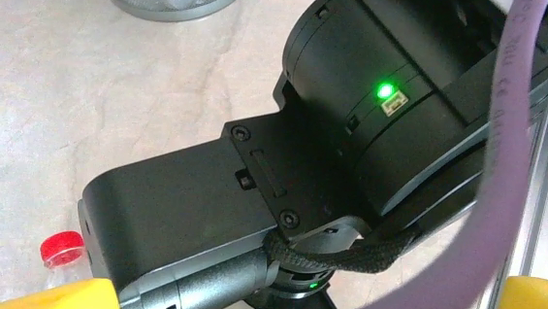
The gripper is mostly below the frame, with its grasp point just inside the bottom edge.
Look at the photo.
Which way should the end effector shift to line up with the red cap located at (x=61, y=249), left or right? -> left
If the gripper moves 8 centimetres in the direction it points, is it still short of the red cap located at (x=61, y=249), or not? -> Yes
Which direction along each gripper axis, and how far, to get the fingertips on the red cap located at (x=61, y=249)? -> Left by 20.7 centimetres, down by 14.0 centimetres, forward by 18.4 centimetres
